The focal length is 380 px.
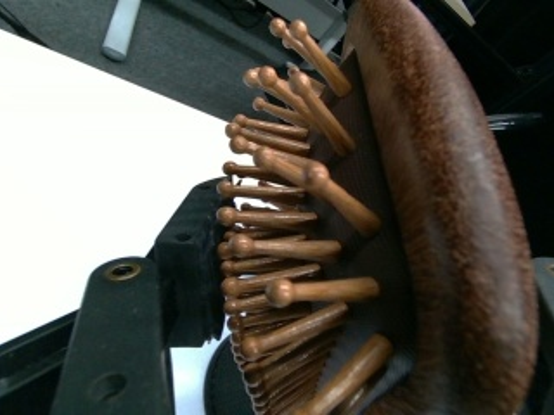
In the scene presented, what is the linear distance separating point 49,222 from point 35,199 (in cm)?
1.5

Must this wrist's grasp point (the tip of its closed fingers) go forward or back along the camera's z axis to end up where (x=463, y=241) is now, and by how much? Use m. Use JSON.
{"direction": "back", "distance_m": 0.059}

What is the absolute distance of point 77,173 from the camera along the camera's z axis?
23.7 centimetres

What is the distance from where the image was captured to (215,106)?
1.38 meters

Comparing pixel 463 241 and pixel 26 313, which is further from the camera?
pixel 26 313

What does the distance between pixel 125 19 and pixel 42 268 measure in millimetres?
1306

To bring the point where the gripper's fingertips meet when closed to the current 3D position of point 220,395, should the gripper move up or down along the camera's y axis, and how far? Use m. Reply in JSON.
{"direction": "down", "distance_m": 0.098}

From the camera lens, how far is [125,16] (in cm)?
127.4

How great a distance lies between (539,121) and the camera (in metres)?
0.71

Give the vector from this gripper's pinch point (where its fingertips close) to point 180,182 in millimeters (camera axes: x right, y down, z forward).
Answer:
(-86, -20, 170)

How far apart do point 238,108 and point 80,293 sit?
1.31 m

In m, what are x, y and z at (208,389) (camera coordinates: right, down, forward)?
(-0.037, 0.100, 0.208)

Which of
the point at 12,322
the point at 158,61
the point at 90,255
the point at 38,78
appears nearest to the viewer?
the point at 12,322

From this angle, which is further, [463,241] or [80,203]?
[80,203]

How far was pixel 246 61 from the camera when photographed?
164.8 cm

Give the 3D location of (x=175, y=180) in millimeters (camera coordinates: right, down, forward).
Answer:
(-73, -20, 279)

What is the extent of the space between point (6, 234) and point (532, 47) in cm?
141.0

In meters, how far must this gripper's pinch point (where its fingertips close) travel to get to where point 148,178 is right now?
0.19

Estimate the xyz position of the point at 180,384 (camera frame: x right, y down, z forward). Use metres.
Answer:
(-0.052, 0.097, 0.208)

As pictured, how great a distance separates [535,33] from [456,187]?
140.9 centimetres

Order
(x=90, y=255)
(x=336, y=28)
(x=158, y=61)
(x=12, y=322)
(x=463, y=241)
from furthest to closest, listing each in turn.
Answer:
1. (x=336, y=28)
2. (x=158, y=61)
3. (x=90, y=255)
4. (x=12, y=322)
5. (x=463, y=241)

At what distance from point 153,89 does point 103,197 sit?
1.11m

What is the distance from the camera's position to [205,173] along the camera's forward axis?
1.064 ft

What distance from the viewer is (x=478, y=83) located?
1190 millimetres

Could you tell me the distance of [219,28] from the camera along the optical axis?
165.3cm

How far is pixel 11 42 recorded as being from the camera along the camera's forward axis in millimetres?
282

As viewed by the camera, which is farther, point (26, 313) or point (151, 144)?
point (151, 144)
